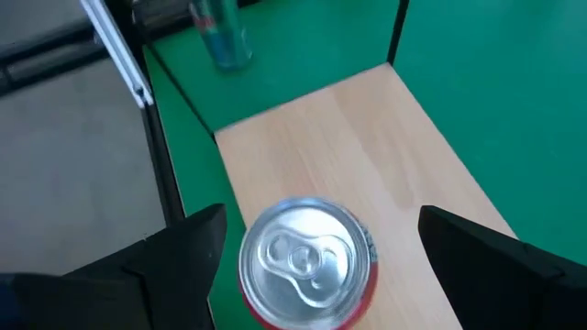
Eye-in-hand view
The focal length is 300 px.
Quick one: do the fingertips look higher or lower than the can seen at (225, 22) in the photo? lower
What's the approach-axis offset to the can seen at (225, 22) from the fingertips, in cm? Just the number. 29.1
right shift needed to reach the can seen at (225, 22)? no
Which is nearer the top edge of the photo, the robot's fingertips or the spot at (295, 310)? the robot's fingertips
